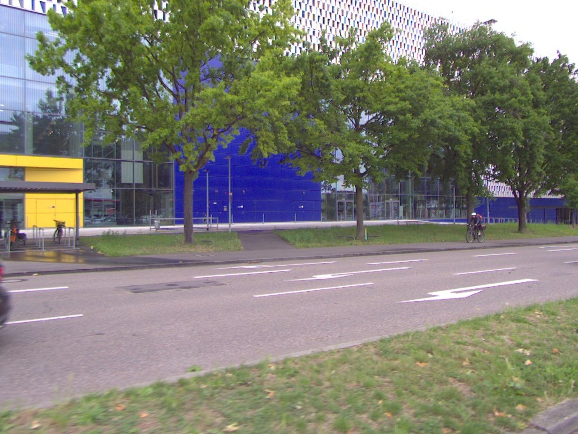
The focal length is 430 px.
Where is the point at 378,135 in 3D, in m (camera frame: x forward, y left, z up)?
(24.62, -4.97, 4.39)

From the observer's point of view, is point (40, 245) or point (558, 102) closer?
point (40, 245)

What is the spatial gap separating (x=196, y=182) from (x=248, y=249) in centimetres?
2076

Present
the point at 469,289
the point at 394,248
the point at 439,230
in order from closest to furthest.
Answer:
the point at 469,289
the point at 394,248
the point at 439,230

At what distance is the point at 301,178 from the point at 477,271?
34306 mm

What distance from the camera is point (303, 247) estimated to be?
771 inches

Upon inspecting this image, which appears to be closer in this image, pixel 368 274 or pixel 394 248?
pixel 368 274

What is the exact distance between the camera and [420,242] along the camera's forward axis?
24.0m

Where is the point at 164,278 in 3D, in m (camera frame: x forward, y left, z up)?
(10.06, 2.96, -1.40)

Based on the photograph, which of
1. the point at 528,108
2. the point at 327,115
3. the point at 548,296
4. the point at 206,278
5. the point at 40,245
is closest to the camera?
the point at 40,245

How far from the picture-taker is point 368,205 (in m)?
51.5

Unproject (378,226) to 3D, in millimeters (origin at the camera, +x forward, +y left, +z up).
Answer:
(33312, -6693, -662)

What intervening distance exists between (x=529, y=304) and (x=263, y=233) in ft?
65.7

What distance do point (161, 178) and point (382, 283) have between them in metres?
43.1

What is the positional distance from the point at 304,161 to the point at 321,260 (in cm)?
1084

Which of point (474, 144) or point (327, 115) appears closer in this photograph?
point (327, 115)

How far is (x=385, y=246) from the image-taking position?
69.1 feet

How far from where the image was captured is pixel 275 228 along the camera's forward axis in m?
28.2

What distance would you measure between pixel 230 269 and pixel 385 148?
16.3m

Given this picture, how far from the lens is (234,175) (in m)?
40.1

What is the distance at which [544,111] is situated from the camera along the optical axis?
3391cm

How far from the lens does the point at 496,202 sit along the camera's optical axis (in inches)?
2725

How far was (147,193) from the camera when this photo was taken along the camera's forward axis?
50.1 metres
